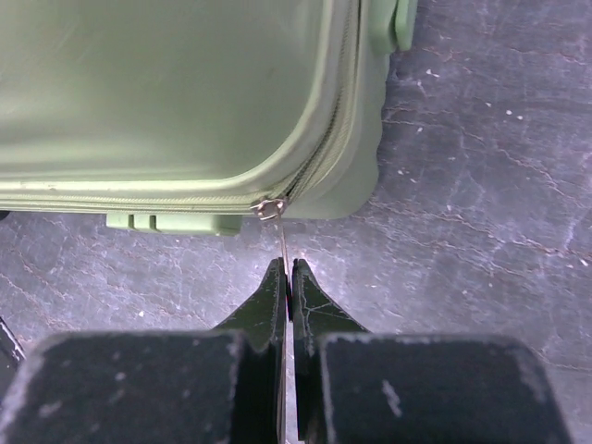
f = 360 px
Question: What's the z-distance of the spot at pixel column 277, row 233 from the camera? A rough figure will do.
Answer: 11in

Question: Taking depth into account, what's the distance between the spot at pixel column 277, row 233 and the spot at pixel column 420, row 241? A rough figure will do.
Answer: 4in

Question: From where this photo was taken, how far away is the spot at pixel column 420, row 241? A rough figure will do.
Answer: 10in

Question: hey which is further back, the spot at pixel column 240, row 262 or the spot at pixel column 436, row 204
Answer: The spot at pixel column 240, row 262

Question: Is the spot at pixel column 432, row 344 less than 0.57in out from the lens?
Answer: No

